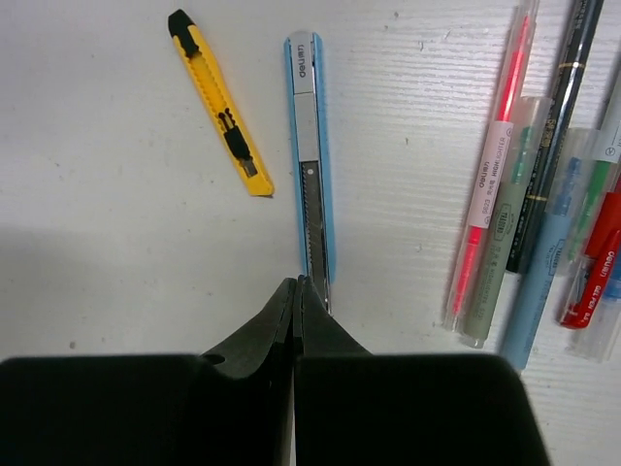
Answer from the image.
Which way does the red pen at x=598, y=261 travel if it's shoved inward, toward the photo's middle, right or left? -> Left
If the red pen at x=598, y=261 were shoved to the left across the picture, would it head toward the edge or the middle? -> The middle
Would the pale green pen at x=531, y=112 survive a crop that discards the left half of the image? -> Yes
